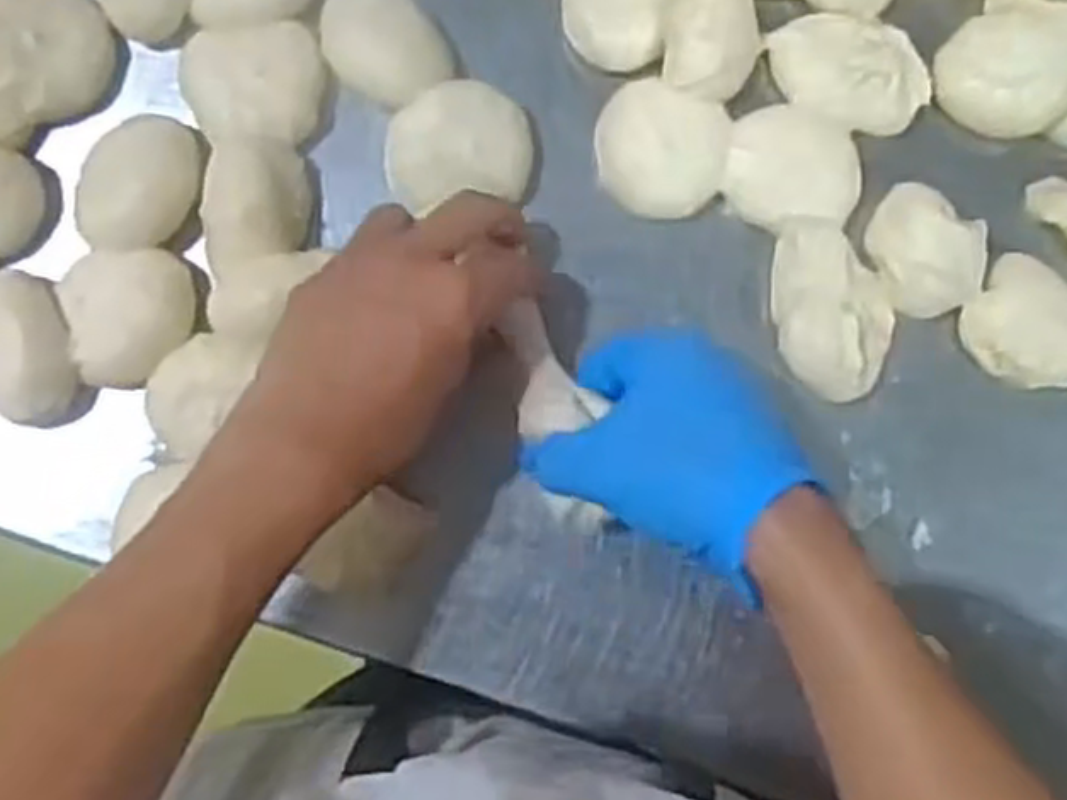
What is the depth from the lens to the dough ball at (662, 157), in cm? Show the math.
Opposite edges: (656, 77), (656, 220)
True size across the view ≈ 6.3 cm
Size in the image = 220 − 77 = 143 px
Focal length ≈ 1240 px
Distance from the camera = focal length × true size ÷ size in the image = 1240 × 6.3 ÷ 143 = 54.6 cm
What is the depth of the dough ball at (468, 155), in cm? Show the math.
Opposite edges: (383, 146), (535, 146)
True size across the view ≈ 6.6 cm
Size in the image = 535 − 383 = 152 px
Distance from the camera = focal length × true size ÷ size in the image = 1240 × 6.6 ÷ 152 = 53.8 cm
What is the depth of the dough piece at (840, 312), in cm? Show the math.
Opposite edges: (831, 225), (831, 402)
True size across the view ≈ 7.9 cm
Size in the image = 402 − 225 = 177 px
Distance from the camera = focal length × true size ÷ size in the image = 1240 × 7.9 ÷ 177 = 55.3 cm
